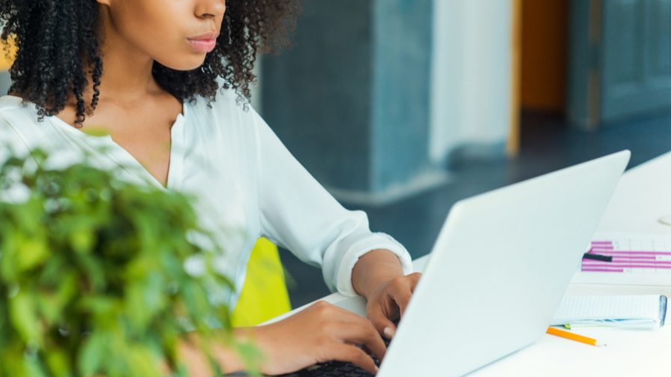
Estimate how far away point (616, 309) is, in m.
2.385
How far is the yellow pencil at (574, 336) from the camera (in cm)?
232.3
